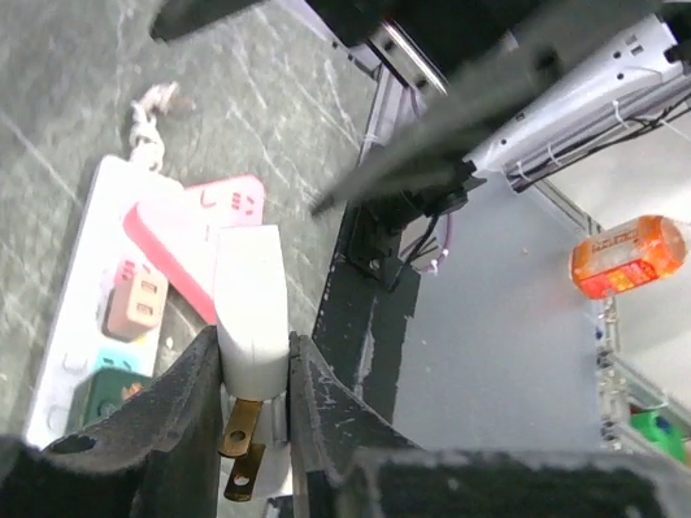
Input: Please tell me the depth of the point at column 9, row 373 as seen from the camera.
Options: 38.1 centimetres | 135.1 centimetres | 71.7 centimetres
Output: 38.1 centimetres
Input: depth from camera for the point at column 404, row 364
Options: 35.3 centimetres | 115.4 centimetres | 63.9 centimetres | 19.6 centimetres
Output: 63.9 centimetres
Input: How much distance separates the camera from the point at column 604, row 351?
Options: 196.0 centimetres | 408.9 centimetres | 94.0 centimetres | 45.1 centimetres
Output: 94.0 centimetres
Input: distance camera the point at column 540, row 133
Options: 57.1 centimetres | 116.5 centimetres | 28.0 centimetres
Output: 57.1 centimetres
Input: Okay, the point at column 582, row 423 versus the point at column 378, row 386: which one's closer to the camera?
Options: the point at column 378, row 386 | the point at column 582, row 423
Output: the point at column 378, row 386
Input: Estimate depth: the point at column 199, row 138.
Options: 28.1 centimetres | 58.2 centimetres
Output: 58.2 centimetres
